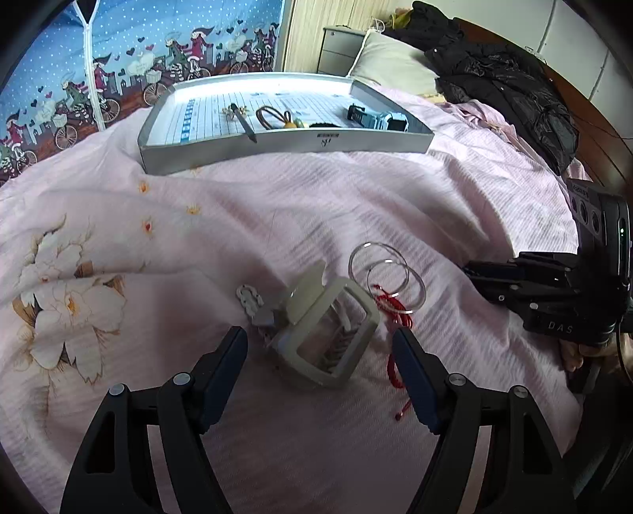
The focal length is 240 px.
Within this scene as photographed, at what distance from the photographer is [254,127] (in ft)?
0.811

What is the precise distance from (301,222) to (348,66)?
113.5cm

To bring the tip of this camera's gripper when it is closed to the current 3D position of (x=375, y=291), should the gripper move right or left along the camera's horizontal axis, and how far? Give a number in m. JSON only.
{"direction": "right", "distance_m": 0.038}

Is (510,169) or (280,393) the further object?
(510,169)

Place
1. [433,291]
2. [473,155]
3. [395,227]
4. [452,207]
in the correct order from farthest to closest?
[473,155] > [452,207] > [395,227] > [433,291]

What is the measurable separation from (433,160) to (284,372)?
31.8 cm

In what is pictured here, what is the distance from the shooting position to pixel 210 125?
24.2 centimetres

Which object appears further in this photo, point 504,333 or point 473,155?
point 473,155

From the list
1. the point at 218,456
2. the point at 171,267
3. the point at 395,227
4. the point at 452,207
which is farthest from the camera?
the point at 452,207

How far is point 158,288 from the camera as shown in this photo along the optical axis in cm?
12.3

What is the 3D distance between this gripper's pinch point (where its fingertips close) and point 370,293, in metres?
0.046

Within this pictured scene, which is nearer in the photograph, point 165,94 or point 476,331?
point 476,331

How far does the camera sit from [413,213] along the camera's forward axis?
8.23 inches

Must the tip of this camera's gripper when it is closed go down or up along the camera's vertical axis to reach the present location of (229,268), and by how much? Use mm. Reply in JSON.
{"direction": "up", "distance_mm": 33}

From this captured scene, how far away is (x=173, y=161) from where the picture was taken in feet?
0.570

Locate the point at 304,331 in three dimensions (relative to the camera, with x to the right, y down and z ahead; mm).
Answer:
(-6, 29, 107)

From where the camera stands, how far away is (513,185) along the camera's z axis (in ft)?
0.947

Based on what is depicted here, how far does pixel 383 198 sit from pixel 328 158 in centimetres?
7.0

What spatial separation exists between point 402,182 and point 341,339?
18.7 centimetres

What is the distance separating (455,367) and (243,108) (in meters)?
0.358

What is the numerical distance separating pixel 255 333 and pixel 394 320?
0.086 metres

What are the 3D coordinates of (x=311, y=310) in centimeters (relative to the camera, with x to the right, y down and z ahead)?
(-0.3, 2.1, 11.4)

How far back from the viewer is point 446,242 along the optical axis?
197 millimetres

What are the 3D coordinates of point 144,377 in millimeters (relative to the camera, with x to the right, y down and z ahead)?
(-94, 60, 97)

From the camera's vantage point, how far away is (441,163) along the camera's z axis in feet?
0.944

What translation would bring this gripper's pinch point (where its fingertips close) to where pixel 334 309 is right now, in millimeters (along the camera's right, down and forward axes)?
(9, -11, 1)

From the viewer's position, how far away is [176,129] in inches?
9.05
